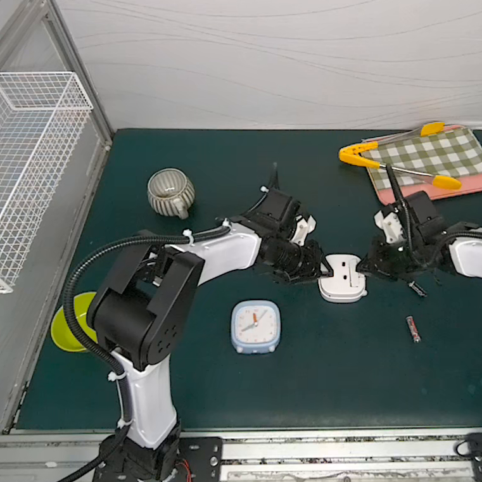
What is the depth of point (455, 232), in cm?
71.4
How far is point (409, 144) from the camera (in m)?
1.19
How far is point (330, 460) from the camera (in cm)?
76.1
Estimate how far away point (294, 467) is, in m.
0.75
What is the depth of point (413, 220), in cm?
77.0
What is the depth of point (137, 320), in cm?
49.9
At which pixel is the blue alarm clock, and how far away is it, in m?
(256, 324), 0.866 m
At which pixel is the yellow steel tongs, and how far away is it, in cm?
(349, 154), 115.3 cm
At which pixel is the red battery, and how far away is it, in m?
(412, 323), 0.892 m
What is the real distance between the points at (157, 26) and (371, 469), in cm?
95.7
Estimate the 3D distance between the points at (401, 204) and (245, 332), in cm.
37.1
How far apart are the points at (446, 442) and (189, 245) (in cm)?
56.8
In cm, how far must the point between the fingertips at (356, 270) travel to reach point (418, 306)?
14.6
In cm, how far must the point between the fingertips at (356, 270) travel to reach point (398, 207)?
20.8
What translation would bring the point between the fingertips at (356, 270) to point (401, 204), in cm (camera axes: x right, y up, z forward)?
6.1, 14.4, -15.1
